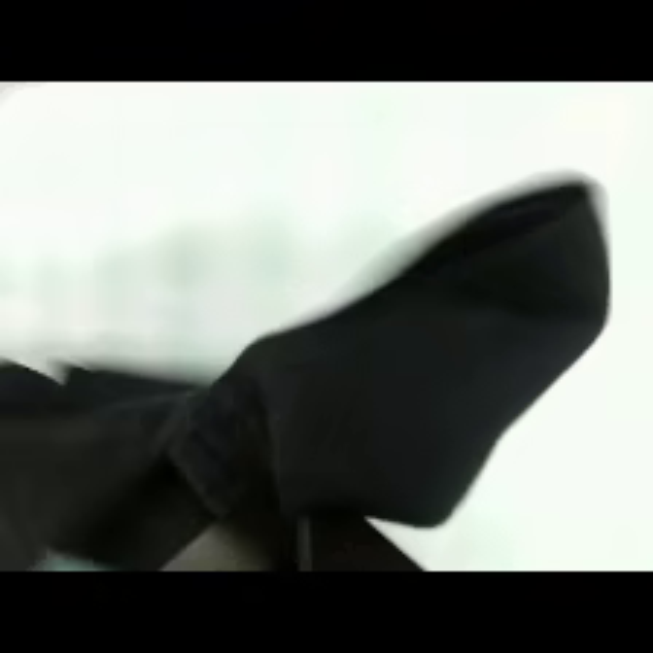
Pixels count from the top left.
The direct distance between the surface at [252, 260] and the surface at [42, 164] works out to 23.1 centimeters.
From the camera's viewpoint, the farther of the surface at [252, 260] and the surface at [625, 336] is the surface at [252, 260].
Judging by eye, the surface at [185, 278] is 51.2 centimeters from the camera.
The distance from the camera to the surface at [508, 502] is 38.9 centimeters.
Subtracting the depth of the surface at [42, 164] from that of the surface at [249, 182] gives -9.4 centimeters.
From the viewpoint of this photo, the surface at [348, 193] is 43.9 centimeters away.
